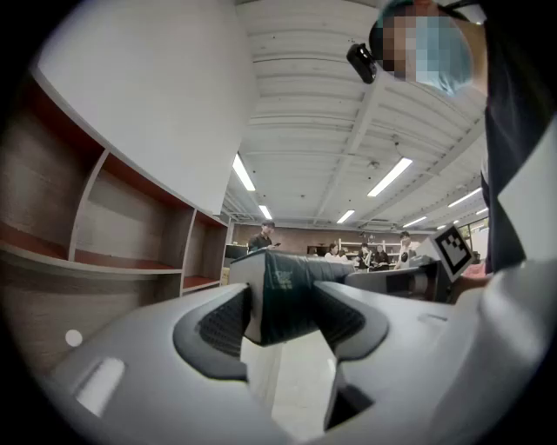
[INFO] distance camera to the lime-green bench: lime-green bench not visible
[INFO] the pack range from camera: 10 centimetres
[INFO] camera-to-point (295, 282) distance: 11 centimetres
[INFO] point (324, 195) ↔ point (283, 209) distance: 160 centimetres
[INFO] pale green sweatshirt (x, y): not in frame
